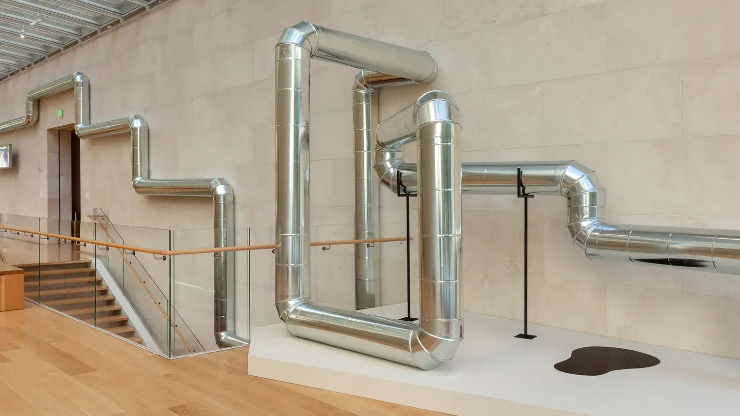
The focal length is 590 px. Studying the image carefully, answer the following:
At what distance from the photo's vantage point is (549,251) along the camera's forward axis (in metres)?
4.75

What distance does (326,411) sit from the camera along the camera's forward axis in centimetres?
326

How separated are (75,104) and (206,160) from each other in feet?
15.0

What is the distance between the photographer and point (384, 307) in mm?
5598

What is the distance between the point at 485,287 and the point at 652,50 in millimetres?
2303

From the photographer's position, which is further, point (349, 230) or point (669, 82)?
point (349, 230)

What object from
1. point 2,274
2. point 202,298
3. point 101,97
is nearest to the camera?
point 202,298

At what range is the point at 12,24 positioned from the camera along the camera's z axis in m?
10.4

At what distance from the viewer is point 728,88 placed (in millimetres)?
3820

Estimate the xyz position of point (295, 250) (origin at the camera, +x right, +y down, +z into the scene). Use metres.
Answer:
(-0.58, 0.33, 4.55)

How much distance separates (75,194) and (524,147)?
37.8ft

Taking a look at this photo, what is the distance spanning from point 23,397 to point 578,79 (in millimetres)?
4373

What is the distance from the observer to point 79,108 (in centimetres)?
1119

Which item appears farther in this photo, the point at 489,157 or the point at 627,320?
the point at 489,157

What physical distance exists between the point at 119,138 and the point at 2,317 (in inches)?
201

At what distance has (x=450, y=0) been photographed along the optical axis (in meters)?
5.36

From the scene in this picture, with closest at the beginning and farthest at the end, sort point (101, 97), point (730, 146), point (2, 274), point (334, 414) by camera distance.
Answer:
point (334, 414) → point (730, 146) → point (2, 274) → point (101, 97)

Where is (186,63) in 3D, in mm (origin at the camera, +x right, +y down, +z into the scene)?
(-2715, -2141, 8664)

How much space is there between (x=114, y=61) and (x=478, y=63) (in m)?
7.73

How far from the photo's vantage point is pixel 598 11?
14.5ft

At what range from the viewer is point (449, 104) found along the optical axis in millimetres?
3602

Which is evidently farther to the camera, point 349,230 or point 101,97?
point 101,97

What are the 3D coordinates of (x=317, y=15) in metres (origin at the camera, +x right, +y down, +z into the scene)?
(-0.59, -2.18, 6.64)
